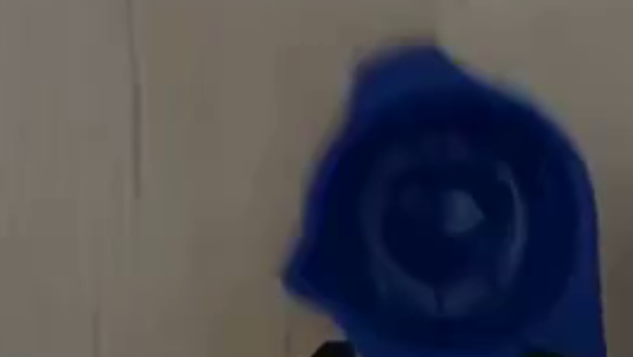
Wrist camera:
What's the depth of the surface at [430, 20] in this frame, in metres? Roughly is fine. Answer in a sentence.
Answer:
From where the picture was taken, the surface at [430, 20] is about 0.17 m away.
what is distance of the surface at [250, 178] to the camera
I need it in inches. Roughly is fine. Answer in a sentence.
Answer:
The distance between the lens and the surface at [250, 178] is 7 in.
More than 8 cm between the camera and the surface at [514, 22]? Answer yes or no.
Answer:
Yes.
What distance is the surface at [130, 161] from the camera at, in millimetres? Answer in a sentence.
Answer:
From where the picture was taken, the surface at [130, 161] is about 168 mm away.
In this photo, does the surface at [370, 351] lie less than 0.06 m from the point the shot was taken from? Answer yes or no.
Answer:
No.
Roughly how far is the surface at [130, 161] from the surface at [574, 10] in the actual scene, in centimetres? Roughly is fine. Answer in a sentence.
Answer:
The direct distance between the surface at [130, 161] and the surface at [574, 10] works out to 10 cm.
